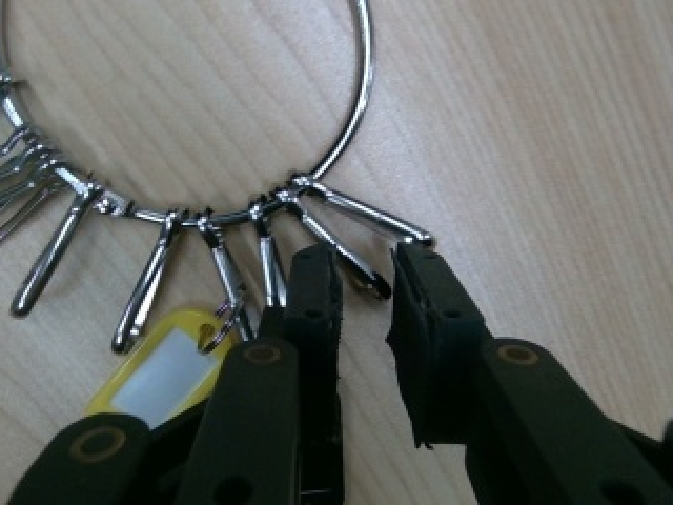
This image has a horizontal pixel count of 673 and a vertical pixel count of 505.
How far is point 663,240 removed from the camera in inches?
4.90

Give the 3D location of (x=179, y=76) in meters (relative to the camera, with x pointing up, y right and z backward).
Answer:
(0.041, -0.037, -0.106)

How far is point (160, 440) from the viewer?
6.0 centimetres

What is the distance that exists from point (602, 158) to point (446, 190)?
1.65 inches

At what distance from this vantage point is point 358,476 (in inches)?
5.00

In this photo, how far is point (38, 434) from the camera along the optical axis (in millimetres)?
116

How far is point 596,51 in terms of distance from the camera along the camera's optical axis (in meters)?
0.115

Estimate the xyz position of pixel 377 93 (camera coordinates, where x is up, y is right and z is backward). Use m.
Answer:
(0.039, 0.010, -0.112)

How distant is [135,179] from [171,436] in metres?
0.069

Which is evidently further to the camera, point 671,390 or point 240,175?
point 671,390

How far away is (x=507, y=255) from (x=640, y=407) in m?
0.061

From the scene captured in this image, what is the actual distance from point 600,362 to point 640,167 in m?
0.054

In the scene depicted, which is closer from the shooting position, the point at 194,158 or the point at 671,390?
the point at 194,158

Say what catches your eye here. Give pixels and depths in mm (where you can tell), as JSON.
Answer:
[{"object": "ring", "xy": [364, 95]}, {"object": "yellow tag", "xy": [156, 377], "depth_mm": 115}]

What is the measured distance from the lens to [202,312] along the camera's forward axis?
0.114 m

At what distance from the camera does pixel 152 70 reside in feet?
0.347

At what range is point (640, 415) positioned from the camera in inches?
5.20
